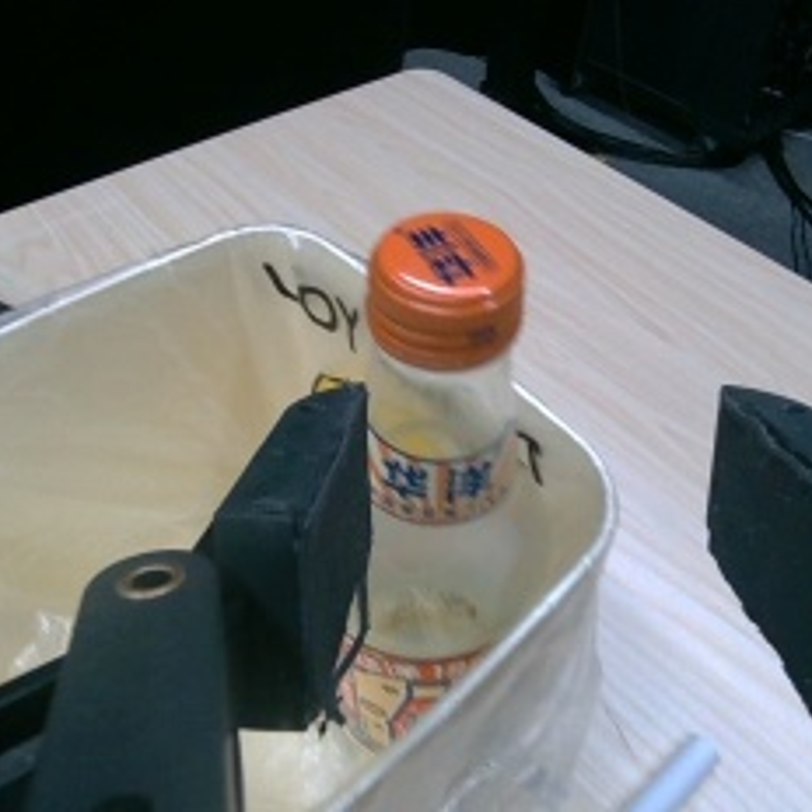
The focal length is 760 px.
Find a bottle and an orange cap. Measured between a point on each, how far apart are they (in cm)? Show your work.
Bottle: pixel (453, 558), depth ~ 16.8 cm
Orange cap: pixel (446, 260), depth ~ 13.3 cm
Gap across the image ~ 6.0 cm
Depth gap = 16.8 - 13.3 = 3.5 cm
Total distance = sqrt(gap across the image**2 + depth gap**2) = sqrt(6.0**2 + 3.5**2) = 6.9 cm
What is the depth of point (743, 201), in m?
1.645
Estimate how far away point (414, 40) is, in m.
1.698
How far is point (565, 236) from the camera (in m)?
0.493
